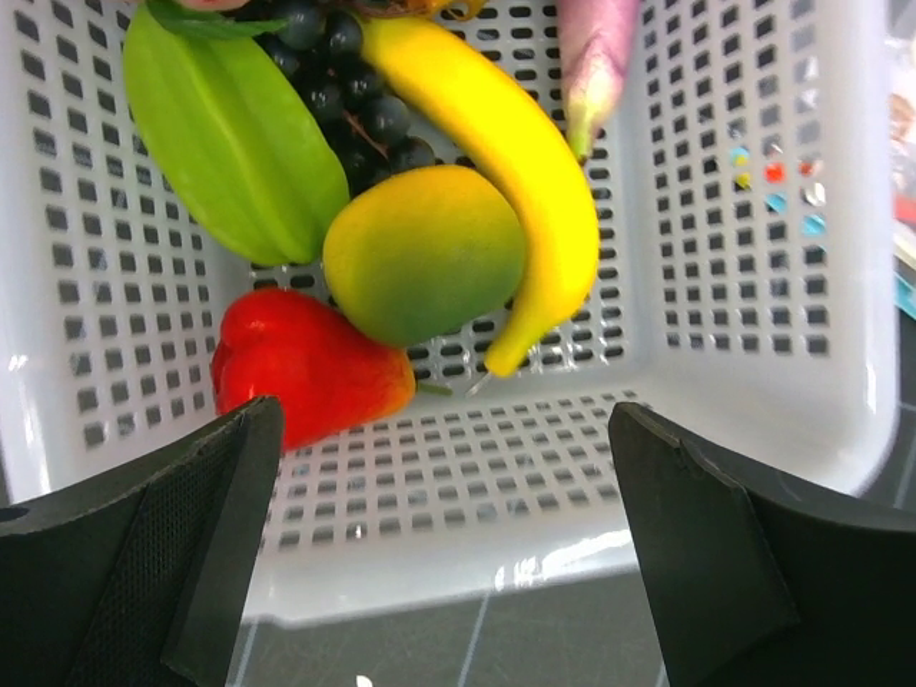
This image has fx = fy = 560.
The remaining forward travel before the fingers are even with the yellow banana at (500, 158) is 11.9 cm.
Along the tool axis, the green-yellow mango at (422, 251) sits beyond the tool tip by 6.1 cm.
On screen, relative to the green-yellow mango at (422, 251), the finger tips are lower.
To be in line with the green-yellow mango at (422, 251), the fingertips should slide 0.8 cm left.
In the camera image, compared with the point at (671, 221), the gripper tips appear lower.
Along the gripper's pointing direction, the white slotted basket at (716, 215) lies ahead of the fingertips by 9.2 cm.
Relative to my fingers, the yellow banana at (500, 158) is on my right.
